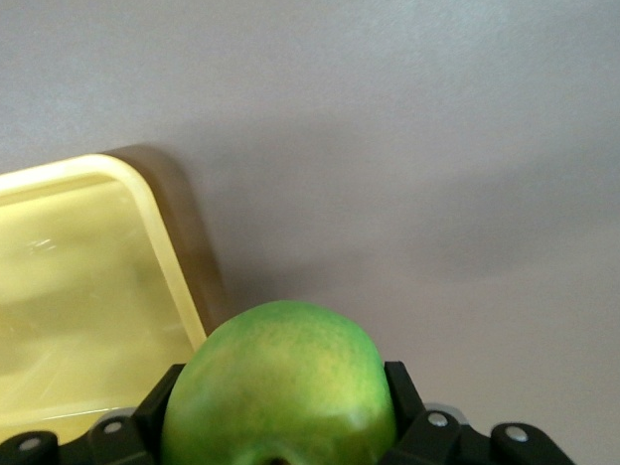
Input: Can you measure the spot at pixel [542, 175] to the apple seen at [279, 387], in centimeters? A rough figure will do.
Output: They're about 26 centimeters apart.
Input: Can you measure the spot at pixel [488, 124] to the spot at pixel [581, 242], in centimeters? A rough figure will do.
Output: They're about 12 centimeters apart.
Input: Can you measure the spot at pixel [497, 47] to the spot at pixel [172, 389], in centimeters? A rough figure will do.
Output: They're about 27 centimeters apart.
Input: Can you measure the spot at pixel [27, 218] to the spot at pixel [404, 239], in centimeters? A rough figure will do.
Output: They're about 30 centimeters apart.
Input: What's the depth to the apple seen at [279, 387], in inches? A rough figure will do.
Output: 4 inches from the camera.
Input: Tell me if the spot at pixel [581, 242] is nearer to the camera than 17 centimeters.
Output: no
